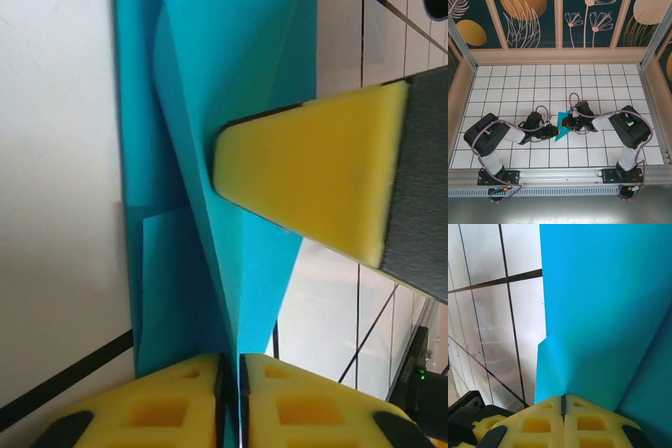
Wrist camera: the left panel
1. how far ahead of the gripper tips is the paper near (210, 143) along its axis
It's 2.1 centimeters.
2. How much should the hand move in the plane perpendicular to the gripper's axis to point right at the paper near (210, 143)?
0.6 centimeters to the left and 5.1 centimeters up to line up with the paper near (210, 143).
